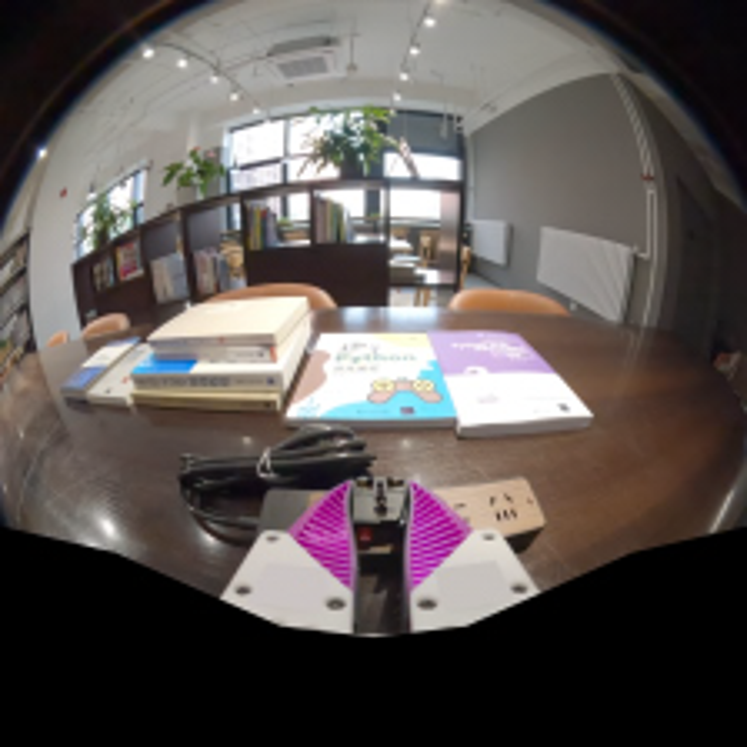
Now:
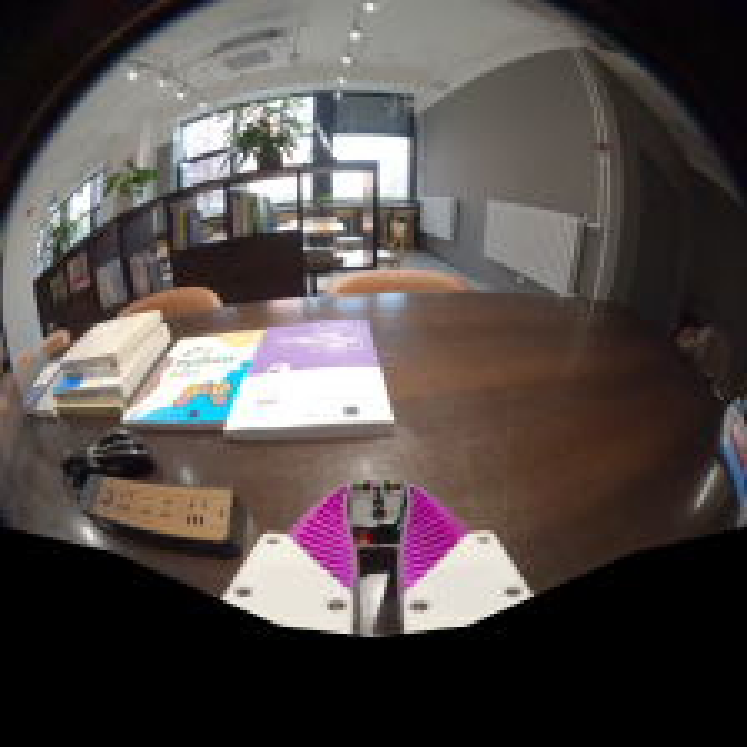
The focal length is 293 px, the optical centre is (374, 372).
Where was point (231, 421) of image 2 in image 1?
[463, 418]
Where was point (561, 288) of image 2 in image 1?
[615, 315]
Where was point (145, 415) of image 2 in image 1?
[328, 410]
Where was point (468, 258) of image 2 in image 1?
[521, 283]
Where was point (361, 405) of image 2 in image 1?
[568, 403]
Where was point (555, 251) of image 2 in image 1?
[607, 280]
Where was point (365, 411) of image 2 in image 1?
[573, 408]
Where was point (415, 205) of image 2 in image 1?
[465, 227]
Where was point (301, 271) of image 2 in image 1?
[386, 284]
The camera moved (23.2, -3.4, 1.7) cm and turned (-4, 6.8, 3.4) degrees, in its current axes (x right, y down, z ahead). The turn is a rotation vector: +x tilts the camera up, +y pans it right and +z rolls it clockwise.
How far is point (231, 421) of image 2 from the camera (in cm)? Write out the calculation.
In image 1: (463, 418)
Lens distortion: too large to triangulate
Depth by eye ≈ 31.0 cm
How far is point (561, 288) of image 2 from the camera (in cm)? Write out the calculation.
In image 1: (615, 315)
Lens distortion: too large to triangulate
Depth by eye ≈ 202.7 cm
